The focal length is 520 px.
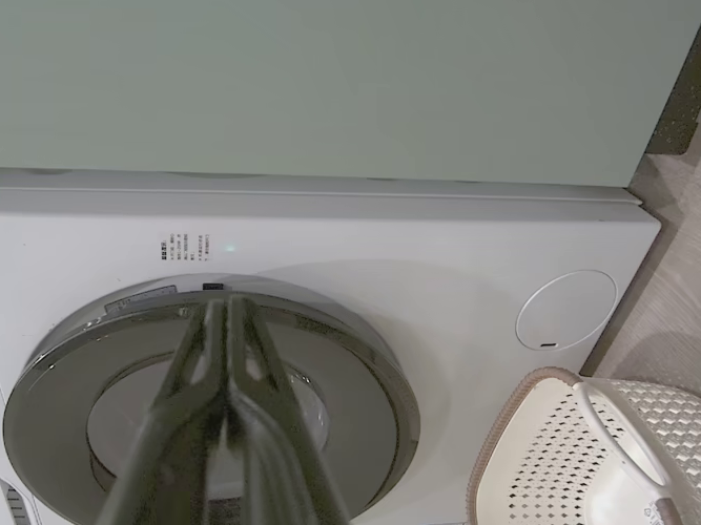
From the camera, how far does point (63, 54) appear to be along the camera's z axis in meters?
0.349

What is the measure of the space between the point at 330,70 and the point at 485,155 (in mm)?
168

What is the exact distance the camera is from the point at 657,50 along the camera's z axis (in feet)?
1.598

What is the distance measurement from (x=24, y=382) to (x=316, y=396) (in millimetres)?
319

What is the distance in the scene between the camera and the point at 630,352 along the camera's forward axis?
2.178 feet

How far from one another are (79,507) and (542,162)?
666 millimetres

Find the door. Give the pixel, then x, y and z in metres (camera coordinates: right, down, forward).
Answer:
[57,400], at (-0.315, 0.155, 0.509)

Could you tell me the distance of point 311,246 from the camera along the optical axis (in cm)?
49.9

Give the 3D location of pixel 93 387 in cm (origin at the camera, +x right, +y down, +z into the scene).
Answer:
(-28.0, 14.3, 52.6)

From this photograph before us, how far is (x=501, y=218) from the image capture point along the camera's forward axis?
54.3cm

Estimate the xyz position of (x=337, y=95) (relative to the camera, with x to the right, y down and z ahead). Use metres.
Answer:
(-0.010, -0.139, 0.429)

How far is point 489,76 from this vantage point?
457mm

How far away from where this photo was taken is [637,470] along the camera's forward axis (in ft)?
1.513

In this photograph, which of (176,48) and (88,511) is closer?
(176,48)

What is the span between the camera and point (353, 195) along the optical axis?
19.93 inches

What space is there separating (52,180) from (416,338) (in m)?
0.422

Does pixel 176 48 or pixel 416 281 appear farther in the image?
pixel 416 281
